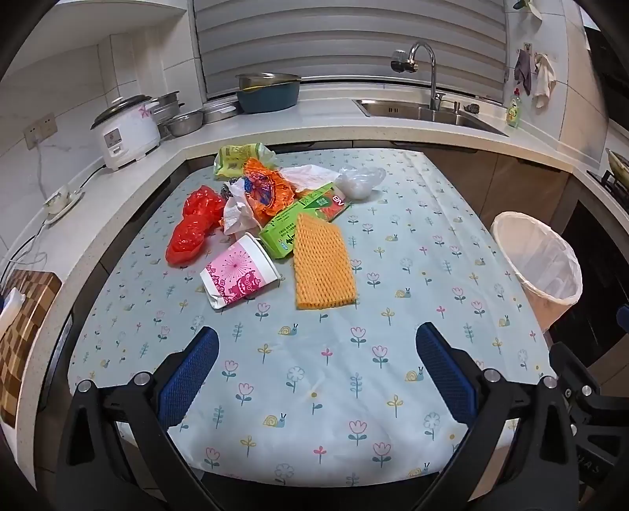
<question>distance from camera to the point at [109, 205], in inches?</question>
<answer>15.5 in</answer>
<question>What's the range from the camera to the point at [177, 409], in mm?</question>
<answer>65 mm</answer>
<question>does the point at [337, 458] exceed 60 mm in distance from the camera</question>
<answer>Yes</answer>
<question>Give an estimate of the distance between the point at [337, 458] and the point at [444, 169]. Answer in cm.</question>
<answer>76.8 cm</answer>
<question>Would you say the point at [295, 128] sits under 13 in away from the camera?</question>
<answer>No</answer>
